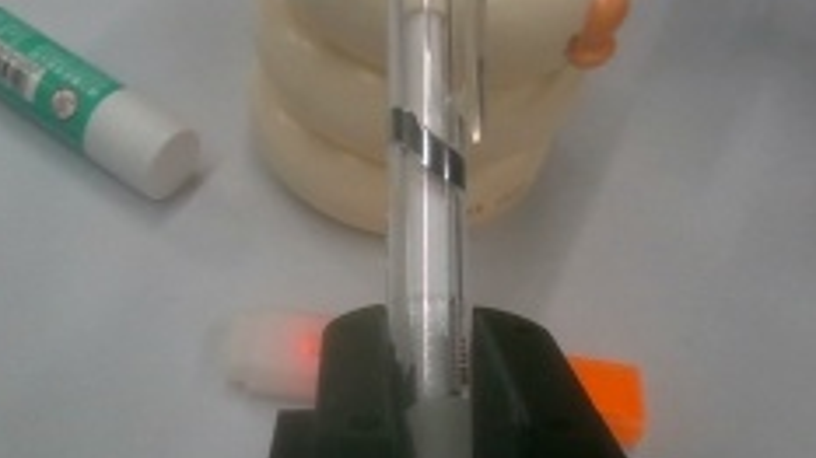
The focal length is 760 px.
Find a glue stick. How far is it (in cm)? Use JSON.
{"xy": [113, 124], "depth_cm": 22.9}
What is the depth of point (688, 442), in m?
0.230
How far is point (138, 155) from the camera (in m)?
0.228
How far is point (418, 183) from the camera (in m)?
0.091
